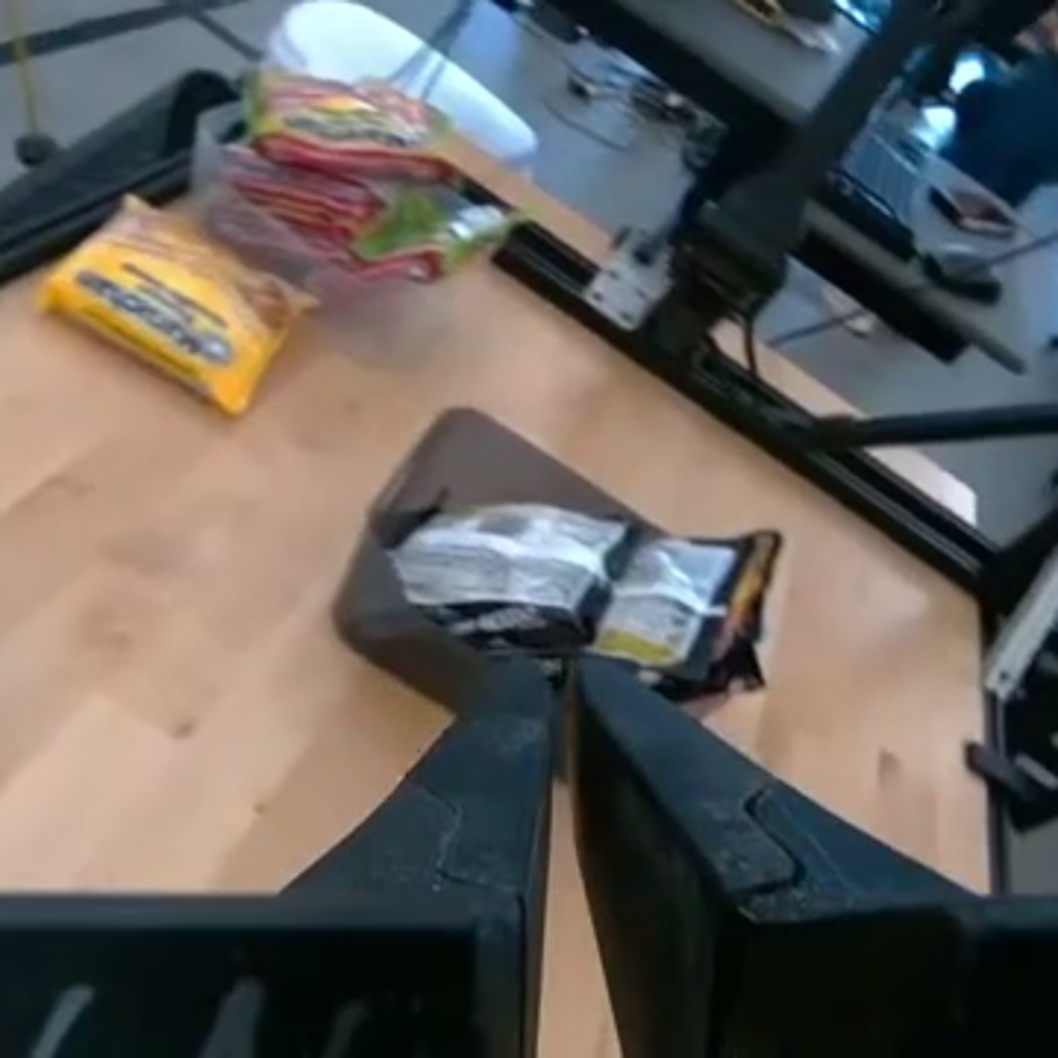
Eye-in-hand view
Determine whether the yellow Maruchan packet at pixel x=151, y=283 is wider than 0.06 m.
yes

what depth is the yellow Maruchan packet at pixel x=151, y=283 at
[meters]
0.568

